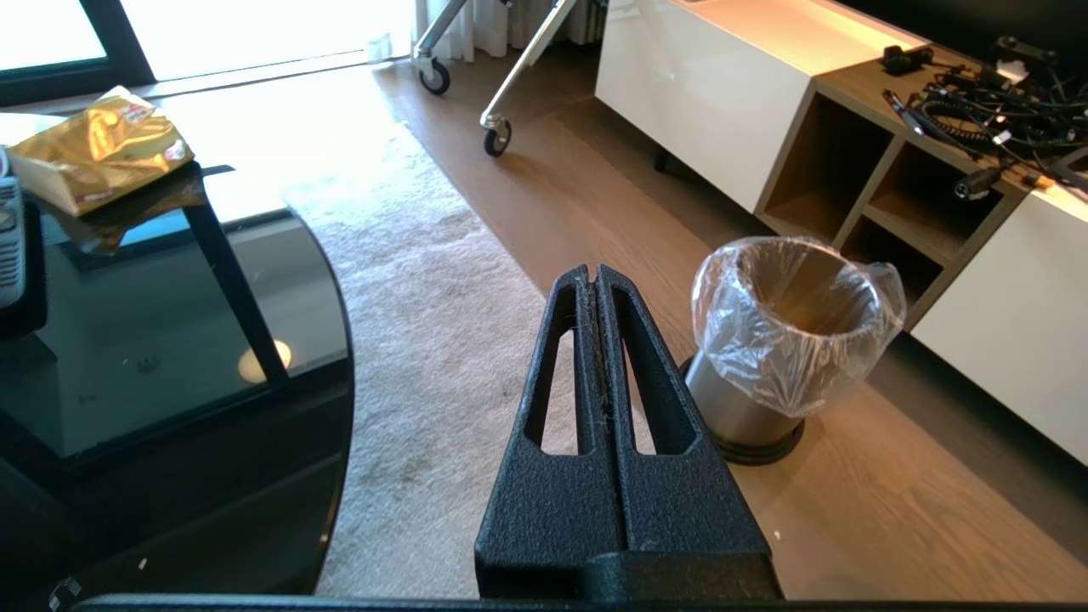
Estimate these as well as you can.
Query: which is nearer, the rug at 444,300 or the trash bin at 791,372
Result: the trash bin
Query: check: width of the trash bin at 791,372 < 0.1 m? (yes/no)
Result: no
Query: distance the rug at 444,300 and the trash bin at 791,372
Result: 66 cm
